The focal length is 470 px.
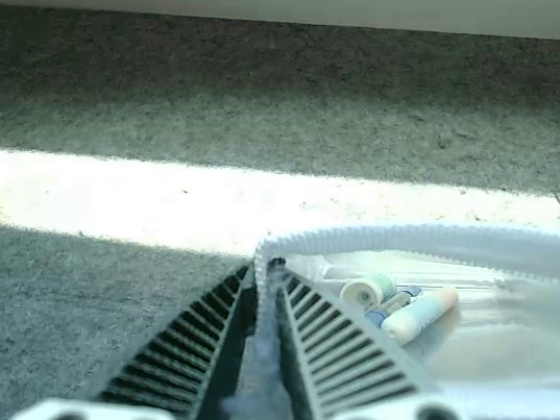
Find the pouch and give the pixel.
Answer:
(505,318)

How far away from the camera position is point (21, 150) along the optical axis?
0.290 meters

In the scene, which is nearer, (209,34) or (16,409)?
(16,409)

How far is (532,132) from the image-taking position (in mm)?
304

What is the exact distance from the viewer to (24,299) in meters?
0.256

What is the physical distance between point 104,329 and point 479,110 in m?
0.264

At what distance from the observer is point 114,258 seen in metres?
0.265

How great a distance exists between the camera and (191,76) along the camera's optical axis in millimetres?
314

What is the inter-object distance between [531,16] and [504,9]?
2.0 cm

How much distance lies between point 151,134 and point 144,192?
40mm

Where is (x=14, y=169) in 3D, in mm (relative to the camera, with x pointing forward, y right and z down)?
(285, -161, -25)

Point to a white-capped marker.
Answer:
(368, 290)

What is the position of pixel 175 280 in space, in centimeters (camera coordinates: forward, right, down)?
(26.2, -5.8, 3.9)

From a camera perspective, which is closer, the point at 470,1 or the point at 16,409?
the point at 16,409

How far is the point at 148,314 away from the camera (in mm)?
254

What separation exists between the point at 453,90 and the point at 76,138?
0.246 metres

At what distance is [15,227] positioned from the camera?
271 mm

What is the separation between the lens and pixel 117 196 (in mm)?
280
